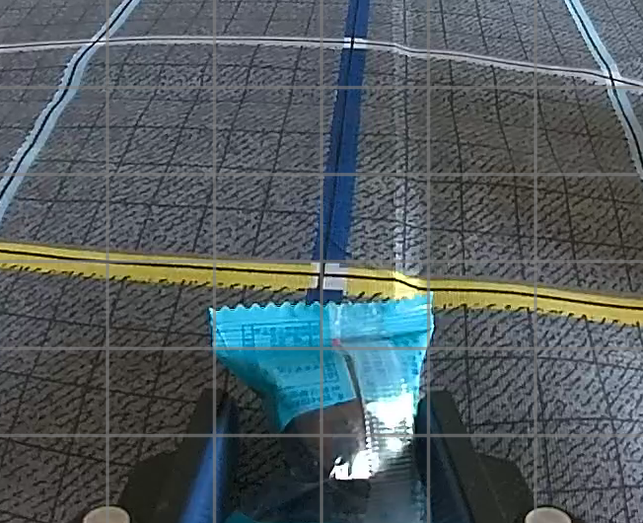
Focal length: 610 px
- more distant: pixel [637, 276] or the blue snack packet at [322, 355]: pixel [637, 276]
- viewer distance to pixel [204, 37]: 226 millimetres
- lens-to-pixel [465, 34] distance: 231 millimetres
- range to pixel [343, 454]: 98 millimetres
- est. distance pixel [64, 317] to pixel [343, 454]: 85 millimetres
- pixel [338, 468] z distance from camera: 97 millimetres
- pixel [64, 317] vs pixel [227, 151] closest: pixel [64, 317]
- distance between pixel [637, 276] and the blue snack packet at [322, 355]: 99 millimetres
